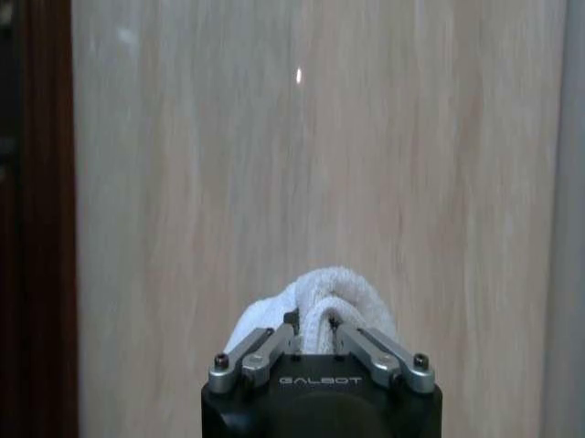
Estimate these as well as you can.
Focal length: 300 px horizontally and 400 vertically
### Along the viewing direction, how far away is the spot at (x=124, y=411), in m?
0.310 m

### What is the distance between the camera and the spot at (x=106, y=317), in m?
0.309 m

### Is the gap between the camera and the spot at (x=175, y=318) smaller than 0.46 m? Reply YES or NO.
YES

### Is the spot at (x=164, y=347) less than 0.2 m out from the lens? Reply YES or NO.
NO

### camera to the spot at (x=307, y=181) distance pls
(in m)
0.279 m

